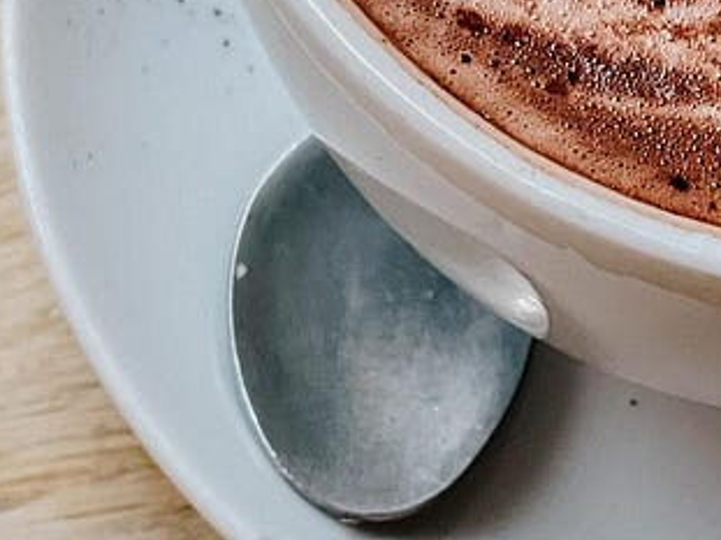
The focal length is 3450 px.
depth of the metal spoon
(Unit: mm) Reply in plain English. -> The camera is 335 millimeters from the metal spoon.
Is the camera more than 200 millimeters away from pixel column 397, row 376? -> yes
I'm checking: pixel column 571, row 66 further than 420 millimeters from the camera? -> no
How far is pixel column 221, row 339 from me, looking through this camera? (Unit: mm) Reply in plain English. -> I'd say 333 millimeters.
